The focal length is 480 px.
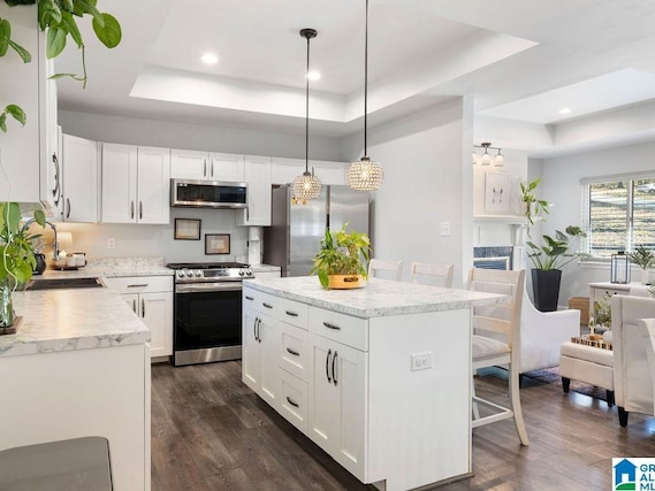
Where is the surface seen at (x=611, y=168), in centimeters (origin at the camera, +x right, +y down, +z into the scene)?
(413, -112, 696)

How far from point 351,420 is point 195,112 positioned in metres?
3.66

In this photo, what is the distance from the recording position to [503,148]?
6953mm

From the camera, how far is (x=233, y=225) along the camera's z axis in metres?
5.56

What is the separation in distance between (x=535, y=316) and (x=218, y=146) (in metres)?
3.75

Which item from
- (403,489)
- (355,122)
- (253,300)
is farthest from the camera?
(355,122)

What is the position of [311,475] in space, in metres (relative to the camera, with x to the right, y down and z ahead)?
(-0.08, 1.21, 2.53)

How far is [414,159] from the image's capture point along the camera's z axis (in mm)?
4866

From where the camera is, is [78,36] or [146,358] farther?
[146,358]

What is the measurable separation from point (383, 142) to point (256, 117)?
1418 millimetres

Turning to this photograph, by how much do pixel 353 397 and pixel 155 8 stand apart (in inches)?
92.5

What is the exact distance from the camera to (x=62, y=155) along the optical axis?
165 inches

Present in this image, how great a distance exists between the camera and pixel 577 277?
7.42 metres

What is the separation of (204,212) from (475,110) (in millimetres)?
3067

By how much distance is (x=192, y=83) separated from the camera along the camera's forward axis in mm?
4547

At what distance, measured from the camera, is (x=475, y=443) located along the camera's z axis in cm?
292

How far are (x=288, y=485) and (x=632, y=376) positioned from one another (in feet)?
7.46

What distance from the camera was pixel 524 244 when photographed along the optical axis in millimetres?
7111

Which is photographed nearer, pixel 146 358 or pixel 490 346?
pixel 146 358

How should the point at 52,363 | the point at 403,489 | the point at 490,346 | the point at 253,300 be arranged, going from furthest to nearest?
the point at 253,300
the point at 490,346
the point at 403,489
the point at 52,363

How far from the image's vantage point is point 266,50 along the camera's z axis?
3.95 m

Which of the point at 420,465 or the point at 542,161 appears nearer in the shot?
the point at 420,465

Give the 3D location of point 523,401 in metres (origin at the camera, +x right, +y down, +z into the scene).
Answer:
(1.47, 1.18, 3.61)
